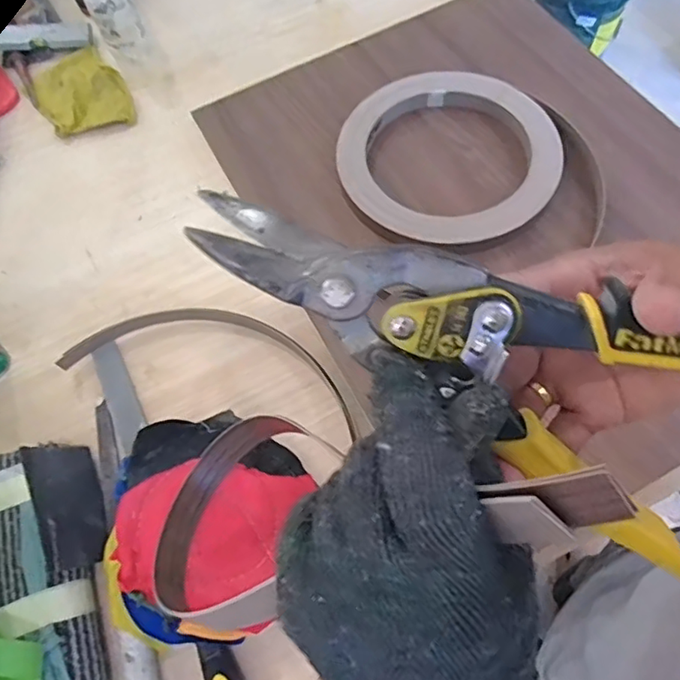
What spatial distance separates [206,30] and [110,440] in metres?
0.58

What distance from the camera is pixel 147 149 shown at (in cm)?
69.8

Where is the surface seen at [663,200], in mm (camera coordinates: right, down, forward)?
(338, -146, 595)

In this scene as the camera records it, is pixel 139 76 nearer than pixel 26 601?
No

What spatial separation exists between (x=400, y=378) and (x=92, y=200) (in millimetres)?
599

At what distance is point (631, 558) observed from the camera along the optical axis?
20.77 inches

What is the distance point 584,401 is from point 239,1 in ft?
2.63

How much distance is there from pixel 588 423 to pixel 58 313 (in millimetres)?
554

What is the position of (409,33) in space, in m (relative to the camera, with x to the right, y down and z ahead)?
(0.089, -0.393, 0.732)

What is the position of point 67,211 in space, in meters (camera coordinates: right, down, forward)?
(-0.319, -0.151, 0.669)

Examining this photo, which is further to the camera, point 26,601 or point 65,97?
point 65,97

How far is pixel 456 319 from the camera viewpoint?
0.640 feet

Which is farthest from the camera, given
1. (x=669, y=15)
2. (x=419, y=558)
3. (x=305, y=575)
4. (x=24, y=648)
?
(x=669, y=15)

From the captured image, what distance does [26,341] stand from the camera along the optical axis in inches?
23.62

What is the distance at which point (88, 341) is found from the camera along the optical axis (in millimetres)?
573

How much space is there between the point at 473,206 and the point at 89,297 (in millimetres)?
427

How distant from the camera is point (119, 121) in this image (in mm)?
719

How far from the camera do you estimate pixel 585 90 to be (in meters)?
0.66

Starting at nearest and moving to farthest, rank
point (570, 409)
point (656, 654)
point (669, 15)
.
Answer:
1. point (570, 409)
2. point (656, 654)
3. point (669, 15)

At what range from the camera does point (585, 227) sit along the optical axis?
1.974 feet

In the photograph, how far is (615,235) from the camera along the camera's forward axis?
1.945 ft

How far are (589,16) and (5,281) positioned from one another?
1.58 m

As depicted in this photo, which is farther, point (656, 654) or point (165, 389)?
point (165, 389)
